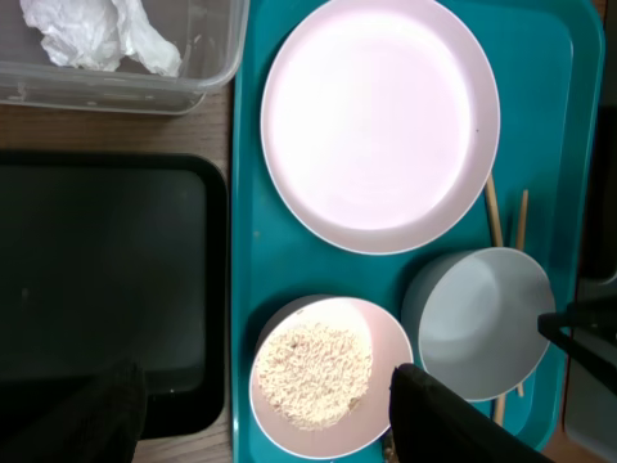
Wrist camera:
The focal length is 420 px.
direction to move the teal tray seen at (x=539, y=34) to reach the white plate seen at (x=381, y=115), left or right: left
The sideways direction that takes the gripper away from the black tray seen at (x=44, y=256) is right.
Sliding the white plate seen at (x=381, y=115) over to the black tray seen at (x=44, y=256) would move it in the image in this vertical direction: down.
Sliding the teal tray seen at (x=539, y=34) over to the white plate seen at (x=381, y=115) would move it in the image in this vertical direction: down.
